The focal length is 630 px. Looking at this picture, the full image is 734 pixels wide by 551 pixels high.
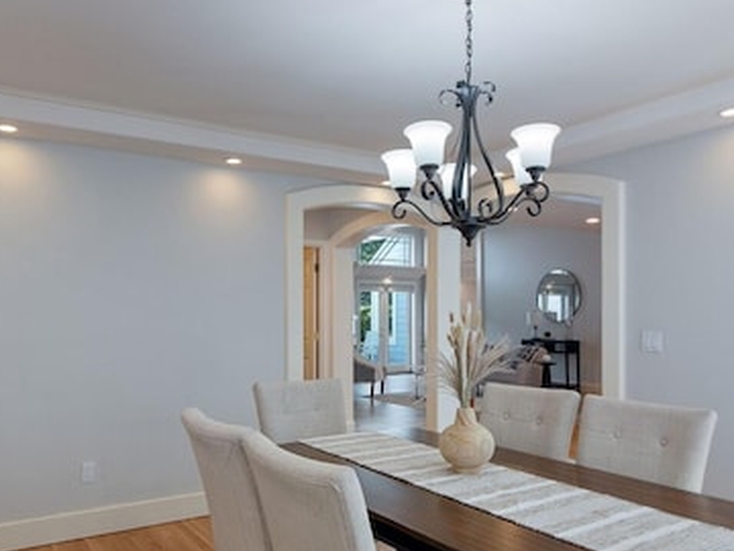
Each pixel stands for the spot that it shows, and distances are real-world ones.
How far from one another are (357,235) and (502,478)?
5.39 meters

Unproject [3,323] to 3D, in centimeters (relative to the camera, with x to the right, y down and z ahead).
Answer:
(-210, 28, 352)

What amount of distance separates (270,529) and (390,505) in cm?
40

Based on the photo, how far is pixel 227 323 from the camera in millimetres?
4288

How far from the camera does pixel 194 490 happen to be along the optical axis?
13.5ft

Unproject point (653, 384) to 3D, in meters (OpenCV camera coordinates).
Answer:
(1.74, 0.67, 3.85)

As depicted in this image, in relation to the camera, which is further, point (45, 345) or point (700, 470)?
point (45, 345)

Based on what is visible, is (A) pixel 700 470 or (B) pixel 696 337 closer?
(A) pixel 700 470

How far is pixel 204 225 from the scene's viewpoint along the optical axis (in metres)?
4.24

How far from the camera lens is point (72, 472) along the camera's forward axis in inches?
145

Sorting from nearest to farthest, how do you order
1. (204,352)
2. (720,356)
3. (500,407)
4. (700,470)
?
(700,470)
(500,407)
(720,356)
(204,352)

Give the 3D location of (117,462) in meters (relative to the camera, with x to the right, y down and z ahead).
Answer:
(-1.58, 1.18, 3.84)

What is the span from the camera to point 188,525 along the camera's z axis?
3931mm

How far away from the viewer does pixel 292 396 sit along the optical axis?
10.1ft

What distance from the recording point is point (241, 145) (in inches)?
160

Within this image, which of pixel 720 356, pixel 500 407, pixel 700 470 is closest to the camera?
pixel 700 470

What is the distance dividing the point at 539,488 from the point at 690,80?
2.33 meters

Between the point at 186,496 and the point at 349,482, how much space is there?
122 inches

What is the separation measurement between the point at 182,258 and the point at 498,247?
747 cm

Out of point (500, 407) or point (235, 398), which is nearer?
point (500, 407)

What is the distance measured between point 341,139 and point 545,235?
655 centimetres

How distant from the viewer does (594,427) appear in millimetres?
2552

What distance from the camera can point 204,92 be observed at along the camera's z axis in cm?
332
